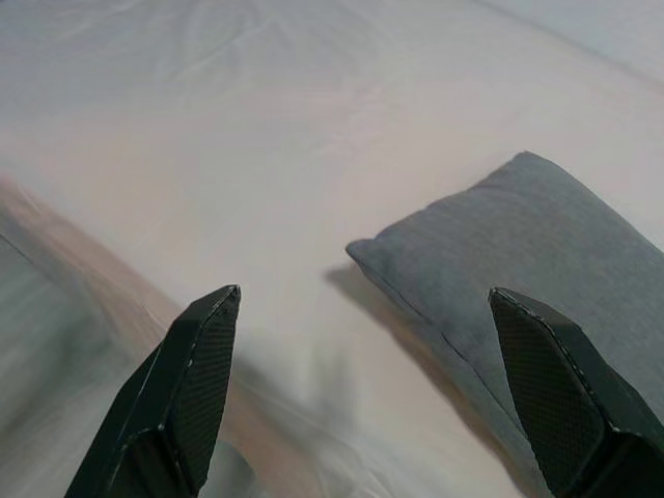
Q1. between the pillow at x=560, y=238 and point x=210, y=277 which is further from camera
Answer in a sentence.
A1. Between point x=210, y=277 and the pillow at x=560, y=238, the one that lies farther from the camera is point x=210, y=277.

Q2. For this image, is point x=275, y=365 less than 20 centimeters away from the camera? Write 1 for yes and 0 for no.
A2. 0

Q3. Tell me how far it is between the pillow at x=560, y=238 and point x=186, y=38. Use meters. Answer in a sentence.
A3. The pillow at x=560, y=238 and point x=186, y=38 sit about 0.62 meters from each other.

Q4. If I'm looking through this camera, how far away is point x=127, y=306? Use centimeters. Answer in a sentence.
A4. The distance from the camera to point x=127, y=306 is 40 centimeters.

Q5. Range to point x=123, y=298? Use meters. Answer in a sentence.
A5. The camera is separated from point x=123, y=298 by 0.40 meters.

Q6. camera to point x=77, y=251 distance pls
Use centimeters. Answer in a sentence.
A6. The estimated depth of point x=77, y=251 from the camera is 42 centimeters.

